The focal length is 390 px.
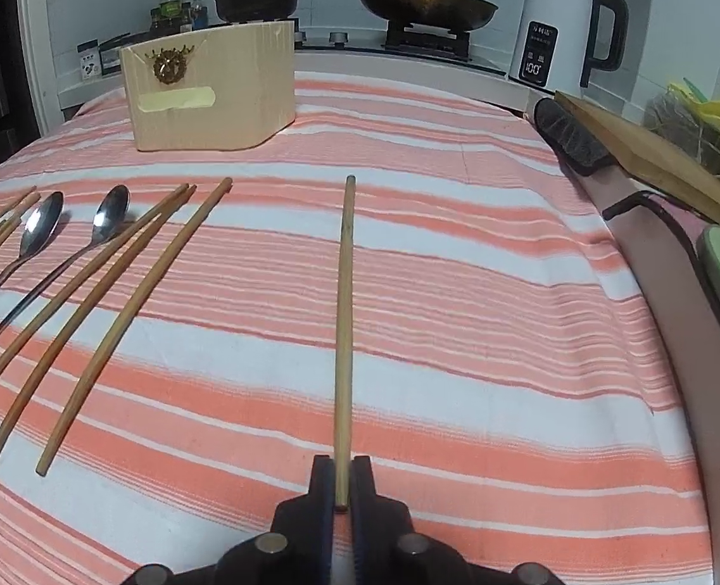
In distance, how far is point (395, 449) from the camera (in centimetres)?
13.1

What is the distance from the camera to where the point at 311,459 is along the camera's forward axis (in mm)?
127

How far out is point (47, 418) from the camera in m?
0.124

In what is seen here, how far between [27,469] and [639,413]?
0.269 meters

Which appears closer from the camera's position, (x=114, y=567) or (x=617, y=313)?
(x=114, y=567)

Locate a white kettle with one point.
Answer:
(561,38)

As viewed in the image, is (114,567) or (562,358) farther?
(562,358)

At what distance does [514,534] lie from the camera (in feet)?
0.350

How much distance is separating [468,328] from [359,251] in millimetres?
78

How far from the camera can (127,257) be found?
0.206 m

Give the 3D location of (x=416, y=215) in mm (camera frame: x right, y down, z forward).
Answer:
(37, -52, 256)

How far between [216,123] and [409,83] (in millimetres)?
394

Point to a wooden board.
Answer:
(662, 159)

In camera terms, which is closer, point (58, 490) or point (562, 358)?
point (58, 490)

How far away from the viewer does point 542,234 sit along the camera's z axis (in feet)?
0.816

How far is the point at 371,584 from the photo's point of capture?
0.185ft

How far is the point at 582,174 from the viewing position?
12.22 inches

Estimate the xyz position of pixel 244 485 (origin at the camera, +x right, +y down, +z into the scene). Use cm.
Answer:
(-4.0, 6.5, 11.7)

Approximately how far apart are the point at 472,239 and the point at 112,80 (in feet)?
2.795
